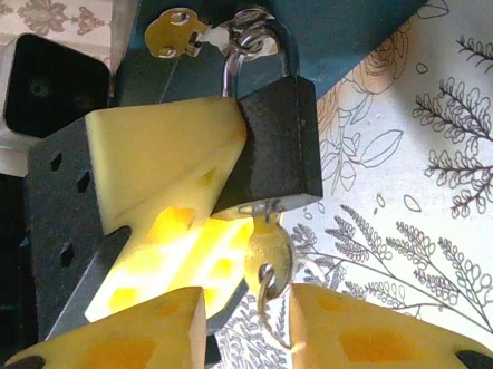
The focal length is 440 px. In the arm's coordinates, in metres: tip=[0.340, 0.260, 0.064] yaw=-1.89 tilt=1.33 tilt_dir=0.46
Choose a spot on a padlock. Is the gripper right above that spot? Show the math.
Padlock: at (274, 177)
Spot straight below the gripper: (434, 300)
Gap right in the picture ~ 0.010 m (as if seen from straight overhead; perspective puts the point's pixel left of the landing spot)
Gap up in the picture ~ 0.027 m
Picture right, in the arm's axes = (cos(yaw), sin(yaw)) = (cos(-1.89), sin(-1.89)) = (-0.314, -0.949)
Picture up, in the arm's axes = (-sin(yaw), cos(yaw)) = (0.949, -0.314)
Move = gap right * picture right + gap up * picture up = 0.010 * (-0.314, -0.949) + 0.027 * (0.949, -0.314) = (0.022, -0.018) m
Target = tip + move = (0.340, 0.260) + (0.022, -0.018) = (0.362, 0.242) m
Length of the move = sqrt(0.022**2 + (-0.018)**2) = 0.028 m
Lined up (within 0.02 m)? 0.028 >= 0.02, so no
